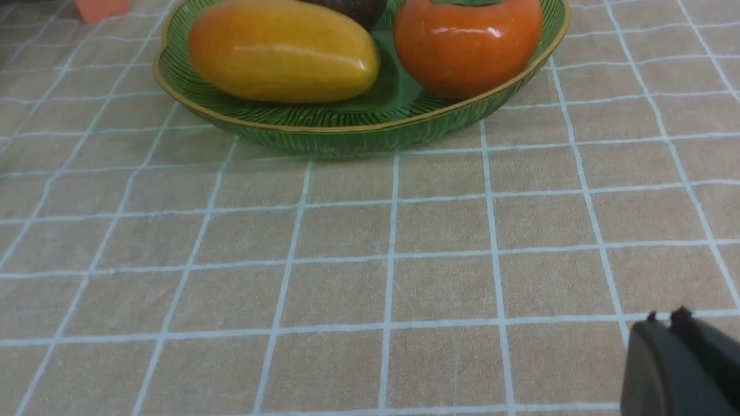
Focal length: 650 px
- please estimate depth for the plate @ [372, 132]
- approx. 31.7 cm
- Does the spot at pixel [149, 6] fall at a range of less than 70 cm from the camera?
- yes
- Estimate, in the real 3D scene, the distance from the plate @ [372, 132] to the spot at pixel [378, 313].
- approx. 9.1 cm
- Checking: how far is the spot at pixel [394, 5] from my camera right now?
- approx. 47.9 cm
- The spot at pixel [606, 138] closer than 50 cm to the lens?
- yes
